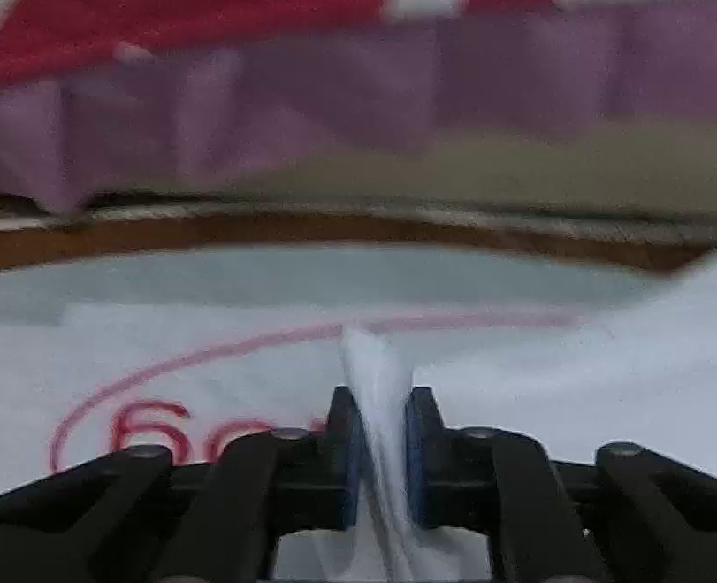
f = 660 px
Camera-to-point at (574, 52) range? 18.9 centimeters
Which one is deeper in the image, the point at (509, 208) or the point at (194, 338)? The point at (509, 208)
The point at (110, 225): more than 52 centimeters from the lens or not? No
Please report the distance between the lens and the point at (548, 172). 23.2 centimeters
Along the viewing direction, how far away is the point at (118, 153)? 20.6 centimeters
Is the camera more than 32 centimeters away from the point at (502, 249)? No
